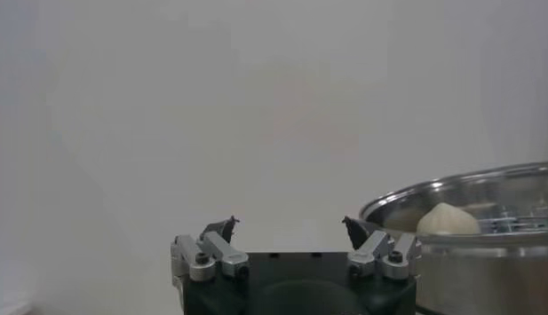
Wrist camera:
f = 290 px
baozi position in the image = x=448, y=219
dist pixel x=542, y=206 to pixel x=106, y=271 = 77.4 cm
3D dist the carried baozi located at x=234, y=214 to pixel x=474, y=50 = not in this picture
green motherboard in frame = 0
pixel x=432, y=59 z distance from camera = 67.9 cm
